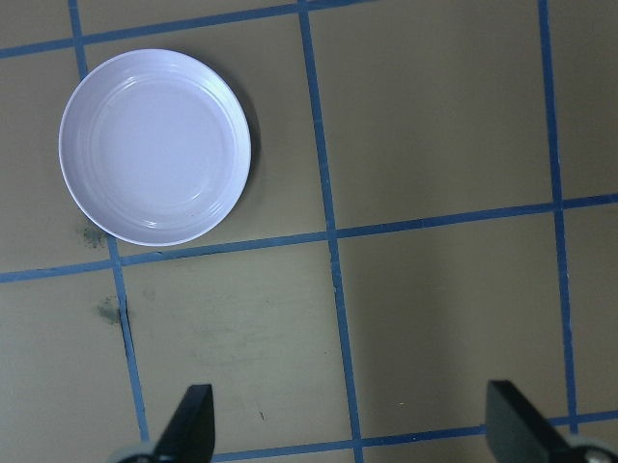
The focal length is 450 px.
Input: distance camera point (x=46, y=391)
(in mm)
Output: 509 mm.
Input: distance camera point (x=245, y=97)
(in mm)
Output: 472 mm.
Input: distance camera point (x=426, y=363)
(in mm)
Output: 491 mm.
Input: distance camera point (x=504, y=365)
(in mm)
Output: 488 mm.
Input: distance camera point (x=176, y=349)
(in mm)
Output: 499 mm.
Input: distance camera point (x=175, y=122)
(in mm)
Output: 473 mm.
